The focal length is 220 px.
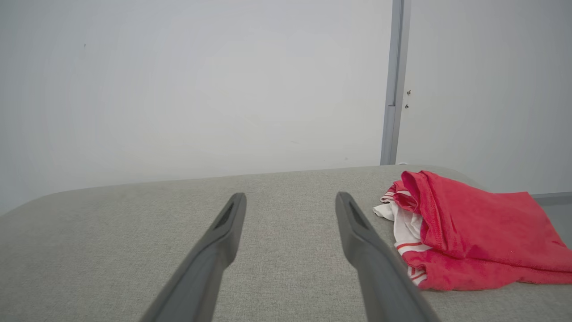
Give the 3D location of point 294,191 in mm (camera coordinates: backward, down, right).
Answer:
(-411, 54, 18)

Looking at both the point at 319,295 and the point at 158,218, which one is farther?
the point at 158,218

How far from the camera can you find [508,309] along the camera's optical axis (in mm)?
195

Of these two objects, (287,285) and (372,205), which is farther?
(372,205)

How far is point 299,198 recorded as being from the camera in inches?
15.28

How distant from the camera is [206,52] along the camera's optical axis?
22.00 inches

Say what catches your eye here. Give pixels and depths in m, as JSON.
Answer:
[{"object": "garment", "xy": [473, 223], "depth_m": 0.250}]

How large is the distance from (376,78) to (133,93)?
662 millimetres

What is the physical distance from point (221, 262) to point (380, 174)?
429 millimetres

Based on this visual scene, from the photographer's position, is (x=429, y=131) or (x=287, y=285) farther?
(x=429, y=131)

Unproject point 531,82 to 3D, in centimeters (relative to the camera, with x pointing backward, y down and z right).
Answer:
(-60.0, -23.0, 70.9)

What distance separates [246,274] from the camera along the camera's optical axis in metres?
0.258

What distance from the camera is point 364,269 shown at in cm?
7.3

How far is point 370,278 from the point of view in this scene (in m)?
0.068

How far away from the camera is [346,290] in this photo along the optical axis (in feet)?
0.760

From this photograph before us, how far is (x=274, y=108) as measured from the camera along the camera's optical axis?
0.616m

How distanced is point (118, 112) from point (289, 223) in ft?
2.039

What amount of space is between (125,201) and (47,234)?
0.129 m
